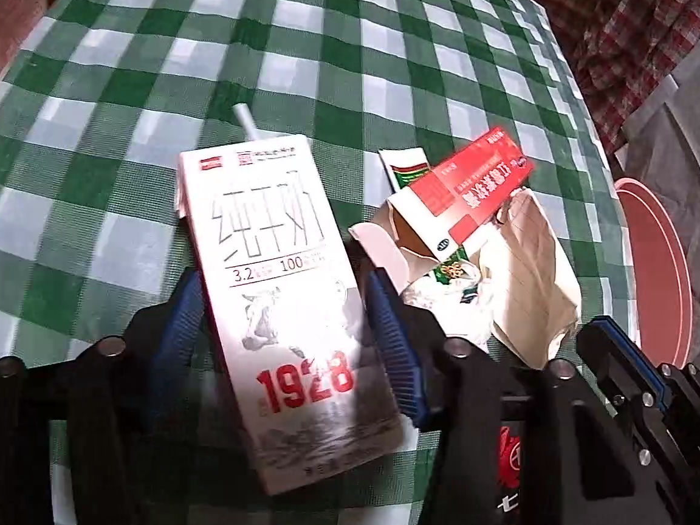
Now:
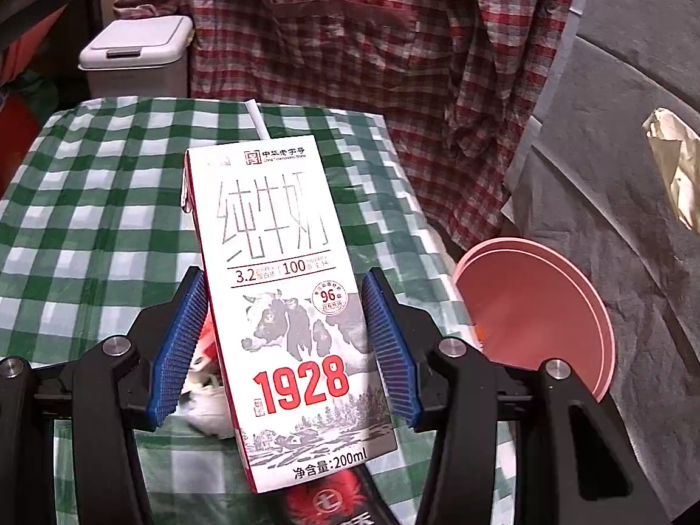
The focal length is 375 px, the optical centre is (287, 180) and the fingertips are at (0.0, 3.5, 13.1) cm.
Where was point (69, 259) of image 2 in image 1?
[189, 51]
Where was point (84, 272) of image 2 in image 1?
[215, 72]
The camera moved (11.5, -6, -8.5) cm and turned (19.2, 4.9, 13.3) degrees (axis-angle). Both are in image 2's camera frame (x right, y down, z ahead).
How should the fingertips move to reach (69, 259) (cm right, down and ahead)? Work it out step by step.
Same point in image 1: (189, 51)
Lens distortion: too large to triangulate
Depth ~ 29.1 cm
Right of the camera ~ -19.6 cm
Down from the camera ~ 7.1 cm
Offset = (right, down, depth) - fingertips = (-19.6, 7.1, 29.1) - (0.0, 3.5, 13.1) = (-19.6, 3.6, 16.0) cm
If I closed now, would that point be between the fingertips? no
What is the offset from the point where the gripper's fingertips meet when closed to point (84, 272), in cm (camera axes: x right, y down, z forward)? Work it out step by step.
Same point in image 1: (215, 72)
Lens distortion: too large to triangulate
Depth ~ 28.4 cm
Right of the camera ~ -17.6 cm
Down from the camera ~ 8.0 cm
Offset = (right, down, depth) - fingertips = (-17.6, 8.0, 28.4) - (0.0, 3.5, 13.1) = (-17.6, 4.5, 15.3) cm
If I closed now, would that point be between the fingertips? no
